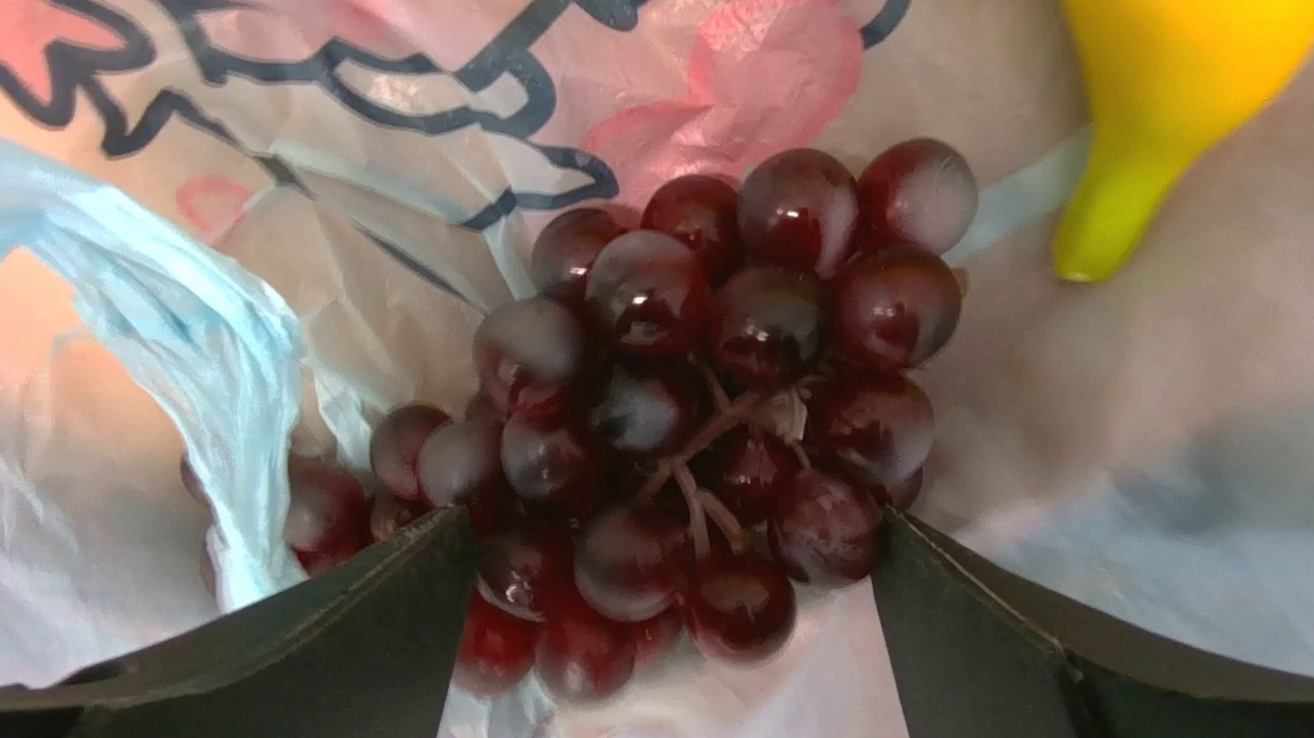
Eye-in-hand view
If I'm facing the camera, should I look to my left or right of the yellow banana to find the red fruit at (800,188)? right
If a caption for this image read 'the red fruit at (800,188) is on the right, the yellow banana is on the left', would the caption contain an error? yes
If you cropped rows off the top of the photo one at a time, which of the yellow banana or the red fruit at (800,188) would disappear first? the yellow banana
